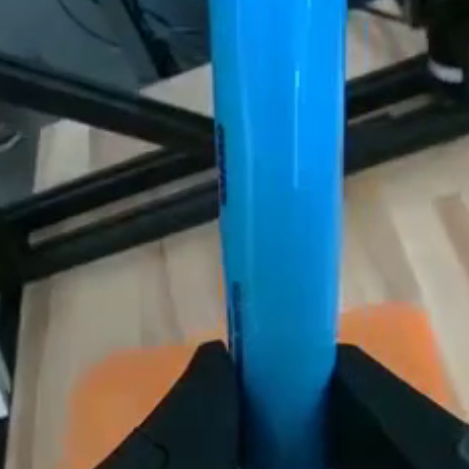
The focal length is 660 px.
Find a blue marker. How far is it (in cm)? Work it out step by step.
Location: (275, 213)
Edges: (225, 297), (338, 297)
Span in pixels = 338 - 225 = 113 px
Physical span ~ 1.6 cm
Distance = focal length * physical span / span in pixels = 660 * 1.6 / 113 = 9.3 cm
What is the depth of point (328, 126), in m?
0.084
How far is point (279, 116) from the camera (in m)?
0.082
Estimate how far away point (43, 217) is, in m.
0.517
